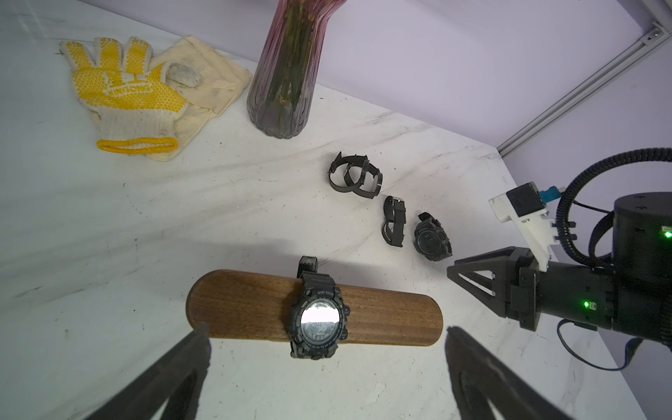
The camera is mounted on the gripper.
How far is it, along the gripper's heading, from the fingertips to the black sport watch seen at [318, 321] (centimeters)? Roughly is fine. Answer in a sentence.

The approach-axis offset between the TCP and the black sport watch seen at [318, 321] is 7 cm.

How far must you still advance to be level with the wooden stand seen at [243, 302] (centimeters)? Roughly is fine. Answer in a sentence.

The fingertips would draw level with the wooden stand seen at [243, 302] after a forward move of 8 cm.

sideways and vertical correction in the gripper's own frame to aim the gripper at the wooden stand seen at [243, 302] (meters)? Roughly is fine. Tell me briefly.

The gripper should go 0.07 m left and 0.06 m down.

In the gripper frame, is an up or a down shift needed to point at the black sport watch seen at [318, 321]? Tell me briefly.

You'd move down.

